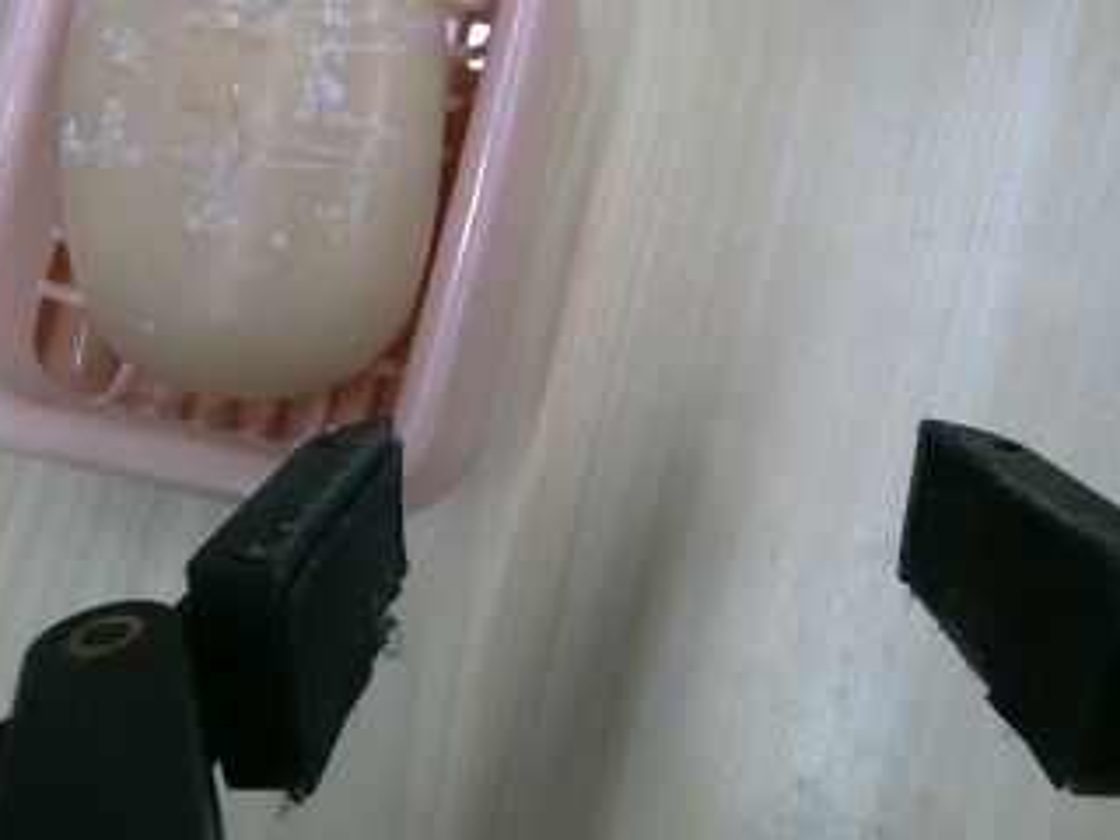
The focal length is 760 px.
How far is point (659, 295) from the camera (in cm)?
15.0
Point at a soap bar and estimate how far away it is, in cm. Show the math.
Position in the image: (257, 106)
Edges: (64, 199), (435, 199)
Size in the image = 435 - 64 = 371 px
True size ≈ 5.4 cm
Distance from the camera = focal length · true size / size in the image = 760 · 5.4 / 371 = 11.1 cm
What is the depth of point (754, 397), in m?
0.149
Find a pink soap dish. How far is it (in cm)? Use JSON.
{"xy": [33, 383], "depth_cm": 12.4}
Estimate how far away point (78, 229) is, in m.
0.110
